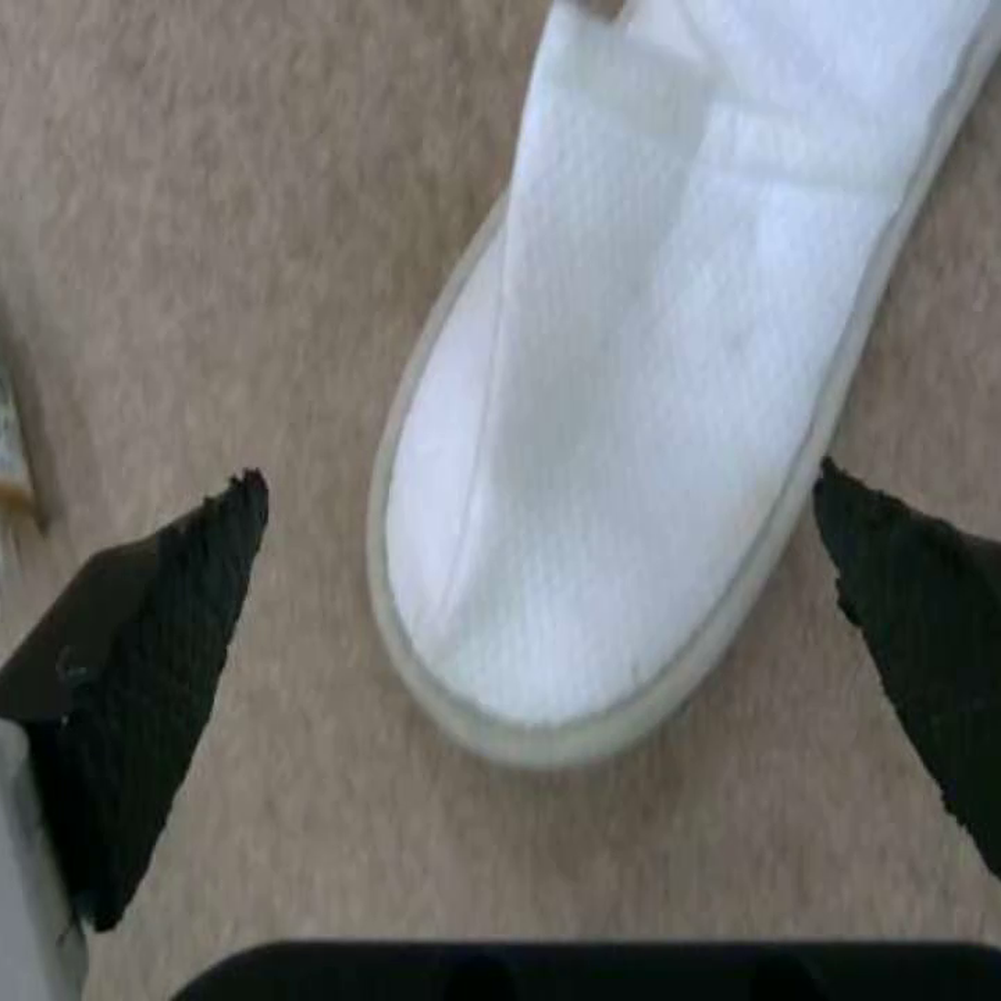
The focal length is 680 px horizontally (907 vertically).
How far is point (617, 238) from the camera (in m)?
0.163
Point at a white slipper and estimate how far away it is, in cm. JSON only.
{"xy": [626, 380], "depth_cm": 16.4}
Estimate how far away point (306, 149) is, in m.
0.247
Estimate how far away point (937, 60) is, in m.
0.157
